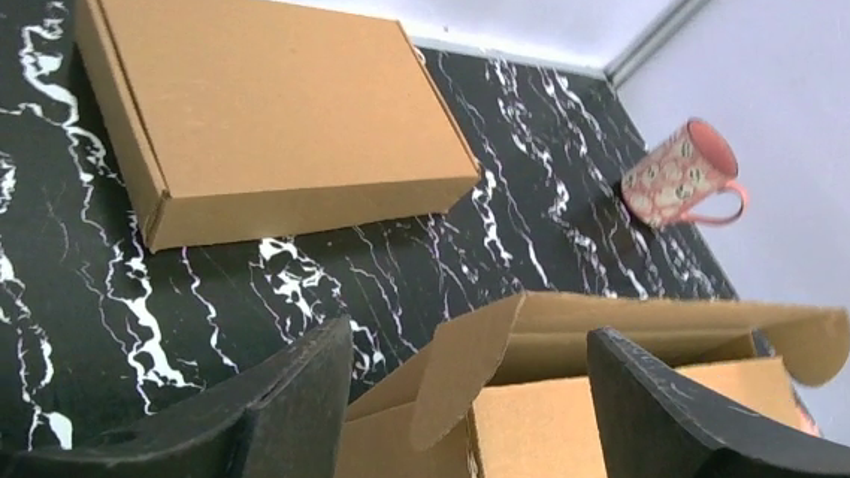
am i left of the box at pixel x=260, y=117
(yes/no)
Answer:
no
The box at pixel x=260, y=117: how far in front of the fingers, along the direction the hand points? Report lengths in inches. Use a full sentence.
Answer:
Counting only the direction the gripper points, the box at pixel x=260, y=117 is ahead of the jaw tips by 10.1 inches.
